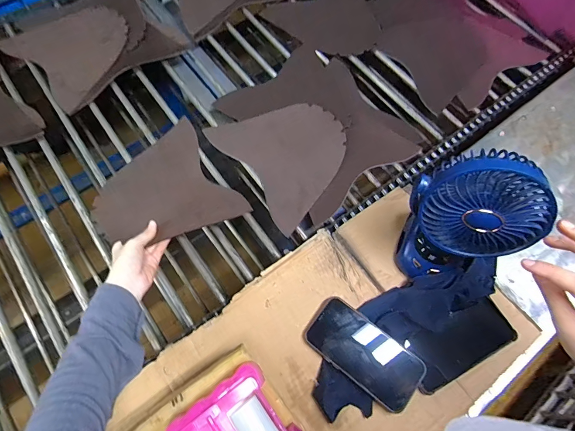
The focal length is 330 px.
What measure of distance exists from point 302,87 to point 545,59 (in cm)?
53.1

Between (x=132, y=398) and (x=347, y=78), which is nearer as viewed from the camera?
(x=132, y=398)

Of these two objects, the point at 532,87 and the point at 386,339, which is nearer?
the point at 386,339

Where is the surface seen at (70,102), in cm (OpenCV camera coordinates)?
(-42.4, -22.0, 65.0)

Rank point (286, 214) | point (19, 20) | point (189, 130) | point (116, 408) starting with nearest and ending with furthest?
point (116, 408) → point (286, 214) → point (189, 130) → point (19, 20)

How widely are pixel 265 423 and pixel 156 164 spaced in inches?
18.35

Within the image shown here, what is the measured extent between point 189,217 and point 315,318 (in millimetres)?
259

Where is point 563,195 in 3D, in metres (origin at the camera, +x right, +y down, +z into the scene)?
(0.480, -0.035, 0.579)

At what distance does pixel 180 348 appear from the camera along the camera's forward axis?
476mm

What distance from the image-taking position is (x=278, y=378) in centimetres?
46.7

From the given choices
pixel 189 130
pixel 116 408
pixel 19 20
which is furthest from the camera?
pixel 19 20

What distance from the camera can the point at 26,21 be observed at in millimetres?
722

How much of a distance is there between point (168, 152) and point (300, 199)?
0.26 metres

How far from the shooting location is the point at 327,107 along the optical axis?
654 millimetres

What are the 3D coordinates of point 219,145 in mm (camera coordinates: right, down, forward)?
(-126, -130, 620)

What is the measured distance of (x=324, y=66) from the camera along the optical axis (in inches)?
27.74

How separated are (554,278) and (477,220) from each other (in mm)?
115

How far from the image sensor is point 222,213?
546 mm

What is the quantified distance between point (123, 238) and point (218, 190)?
0.17 meters

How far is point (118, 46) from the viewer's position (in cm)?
69.3

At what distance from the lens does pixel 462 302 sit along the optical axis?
1.558 feet

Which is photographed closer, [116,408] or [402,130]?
[116,408]

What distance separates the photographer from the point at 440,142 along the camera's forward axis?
0.64 metres
